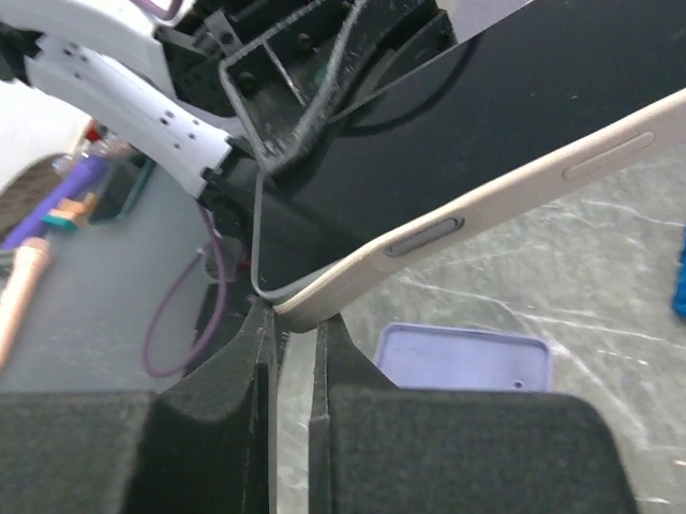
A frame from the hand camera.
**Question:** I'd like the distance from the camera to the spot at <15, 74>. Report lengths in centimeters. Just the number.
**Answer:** 41.0

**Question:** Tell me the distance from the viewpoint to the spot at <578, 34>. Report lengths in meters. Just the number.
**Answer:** 0.121

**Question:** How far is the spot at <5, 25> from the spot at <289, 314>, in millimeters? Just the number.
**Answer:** 424

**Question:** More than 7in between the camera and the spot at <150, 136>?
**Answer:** Yes

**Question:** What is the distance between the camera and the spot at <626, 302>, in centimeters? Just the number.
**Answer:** 41.2

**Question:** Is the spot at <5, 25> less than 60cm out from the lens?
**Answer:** Yes

